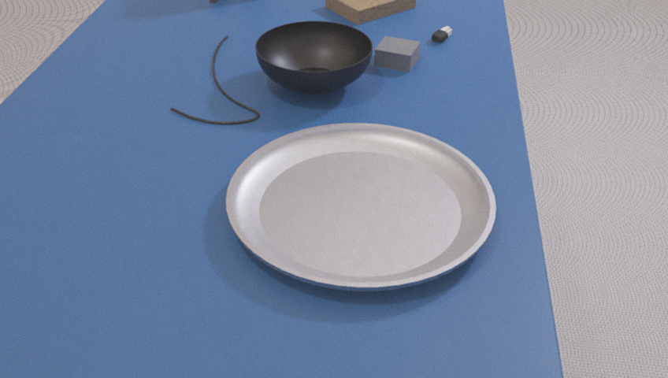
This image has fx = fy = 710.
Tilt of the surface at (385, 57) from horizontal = 90 deg
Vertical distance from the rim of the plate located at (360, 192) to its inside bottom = 0.016 meters
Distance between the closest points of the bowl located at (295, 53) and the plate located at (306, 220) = 0.059 meters
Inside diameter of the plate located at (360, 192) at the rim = 0.222 meters
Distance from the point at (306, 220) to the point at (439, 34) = 0.393 meters
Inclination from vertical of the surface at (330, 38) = 27 deg
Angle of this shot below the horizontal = 37 deg
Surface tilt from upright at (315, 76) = 5 deg
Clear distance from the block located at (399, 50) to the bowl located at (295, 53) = 0.023 meters
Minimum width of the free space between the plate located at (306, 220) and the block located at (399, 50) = 0.152 meters
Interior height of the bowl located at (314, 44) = 0.043 meters
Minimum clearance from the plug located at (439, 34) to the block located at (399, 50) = 0.048 meters
